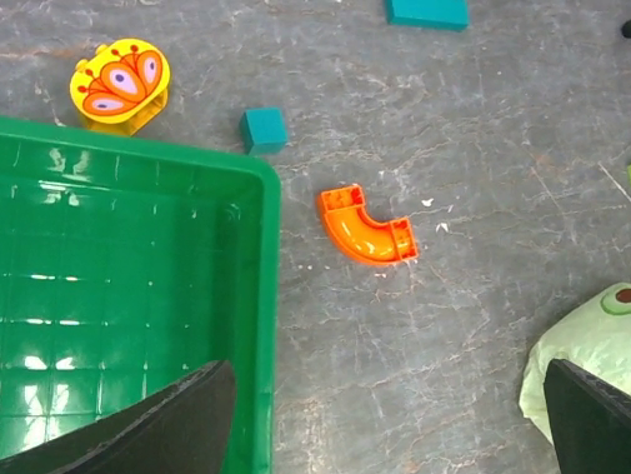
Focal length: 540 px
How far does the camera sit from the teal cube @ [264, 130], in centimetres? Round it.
37 cm or so.

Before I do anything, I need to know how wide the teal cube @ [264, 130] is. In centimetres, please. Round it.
Maybe 3 cm.

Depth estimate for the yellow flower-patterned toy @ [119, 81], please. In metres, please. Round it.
I'd estimate 0.33 m.

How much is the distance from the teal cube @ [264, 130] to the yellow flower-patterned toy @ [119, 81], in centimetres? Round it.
Best guess: 9 cm.

